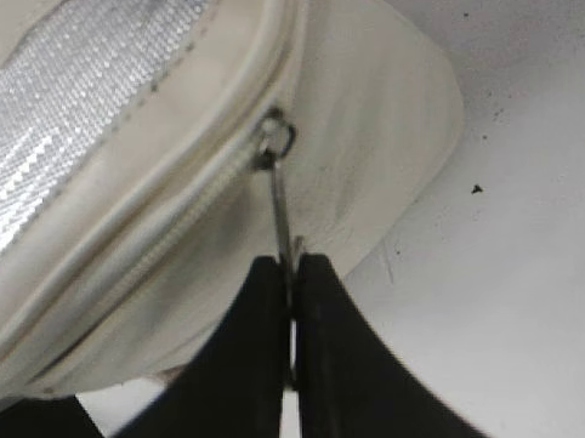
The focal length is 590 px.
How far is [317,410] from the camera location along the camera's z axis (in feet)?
0.24

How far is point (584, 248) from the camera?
0.19 meters

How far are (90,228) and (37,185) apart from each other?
15mm

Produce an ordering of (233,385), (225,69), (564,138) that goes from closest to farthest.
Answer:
(233,385), (225,69), (564,138)

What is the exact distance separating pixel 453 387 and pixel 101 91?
15.4 centimetres

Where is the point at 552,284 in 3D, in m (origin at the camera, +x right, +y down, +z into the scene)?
(0.084, 0.021, 0.195)

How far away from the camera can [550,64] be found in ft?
0.65

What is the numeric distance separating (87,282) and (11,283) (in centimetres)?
1.5

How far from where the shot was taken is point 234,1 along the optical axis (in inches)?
4.09

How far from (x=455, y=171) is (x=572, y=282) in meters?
0.05

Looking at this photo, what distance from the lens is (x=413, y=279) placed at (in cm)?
21.6

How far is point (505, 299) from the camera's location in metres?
0.20

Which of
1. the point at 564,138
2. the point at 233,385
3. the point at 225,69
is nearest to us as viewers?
the point at 233,385

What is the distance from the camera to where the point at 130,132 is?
0.11 metres

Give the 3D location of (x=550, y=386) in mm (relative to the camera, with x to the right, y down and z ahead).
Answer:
(82, 53, 194)

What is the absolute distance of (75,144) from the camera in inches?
4.50

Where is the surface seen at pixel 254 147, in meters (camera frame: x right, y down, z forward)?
(-0.007, -0.013, 0.110)

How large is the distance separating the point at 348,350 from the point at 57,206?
0.207 feet

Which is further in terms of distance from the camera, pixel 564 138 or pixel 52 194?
pixel 564 138

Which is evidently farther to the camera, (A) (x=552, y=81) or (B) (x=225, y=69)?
(A) (x=552, y=81)

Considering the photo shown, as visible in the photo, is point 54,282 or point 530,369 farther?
point 530,369

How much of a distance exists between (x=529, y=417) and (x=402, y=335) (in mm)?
48

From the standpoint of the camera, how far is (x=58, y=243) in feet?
0.37
